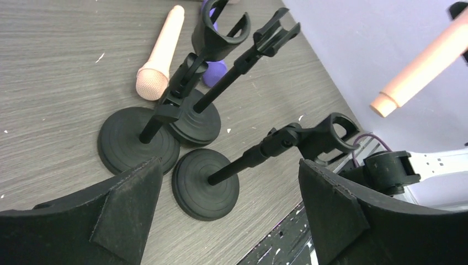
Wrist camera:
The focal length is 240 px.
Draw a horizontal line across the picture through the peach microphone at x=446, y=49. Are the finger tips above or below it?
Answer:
below
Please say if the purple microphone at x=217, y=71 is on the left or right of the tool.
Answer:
left
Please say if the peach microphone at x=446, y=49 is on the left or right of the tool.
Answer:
right
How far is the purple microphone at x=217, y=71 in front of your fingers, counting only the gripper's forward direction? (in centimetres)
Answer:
28.7
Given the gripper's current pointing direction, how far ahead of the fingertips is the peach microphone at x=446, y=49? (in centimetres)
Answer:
16.6
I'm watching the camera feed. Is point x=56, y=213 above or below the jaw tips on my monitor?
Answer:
below
